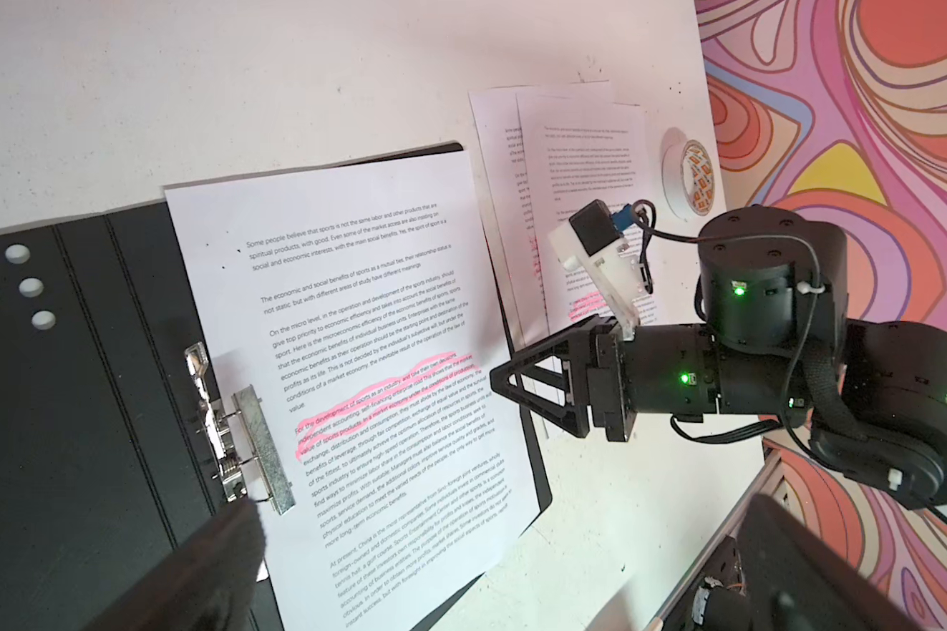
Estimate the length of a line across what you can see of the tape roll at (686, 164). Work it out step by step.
Actual span ≈ 8.4 cm
Edges: (682, 143), (694, 214)
Span in pixels = sqrt((694 - 682)^2 + (214 - 143)^2) = 72 px
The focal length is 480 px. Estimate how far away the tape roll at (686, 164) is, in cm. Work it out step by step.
Distance = focal length * actual span / span in pixels = 480 * 8.4 / 72 = 56.0 cm
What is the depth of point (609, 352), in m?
0.307
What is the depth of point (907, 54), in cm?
58.9
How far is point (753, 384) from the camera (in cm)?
29.4
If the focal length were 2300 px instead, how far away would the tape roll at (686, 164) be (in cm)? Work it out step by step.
Distance = focal length * actual span / span in pixels = 2300 * 8.4 / 72 = 268.3 cm
